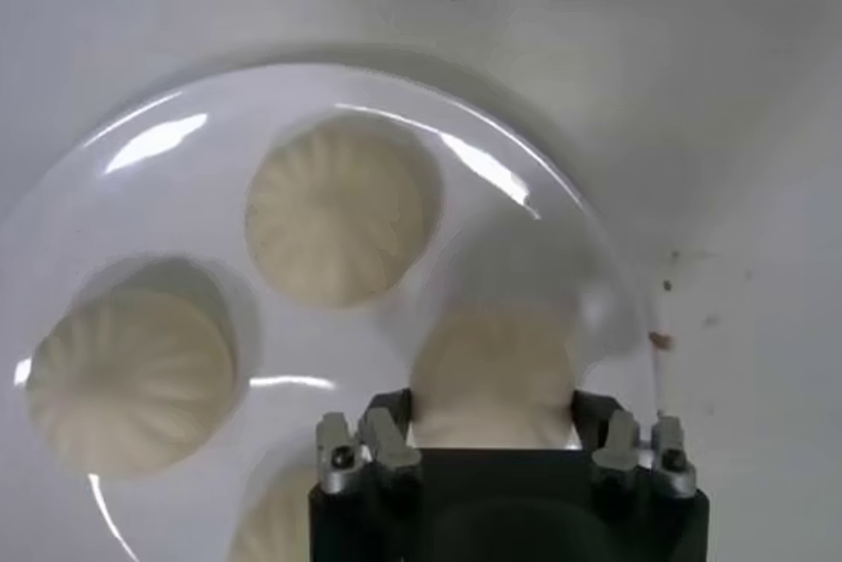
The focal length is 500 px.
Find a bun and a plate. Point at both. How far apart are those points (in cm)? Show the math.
Bun: at (493, 381), depth ≈ 22.5 cm
Plate: at (174, 139), depth ≈ 22.8 cm
Difference in the image plane ≈ 18.3 cm
Depth difference = 22.8 - 22.5 = 0.3 cm
Total distance = √(difference in the image plane² + depth difference²) = √(18.3² + 0.3²) = 18.3 cm
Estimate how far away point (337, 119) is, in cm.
23.5
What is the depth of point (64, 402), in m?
0.215
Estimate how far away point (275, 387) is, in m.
0.247
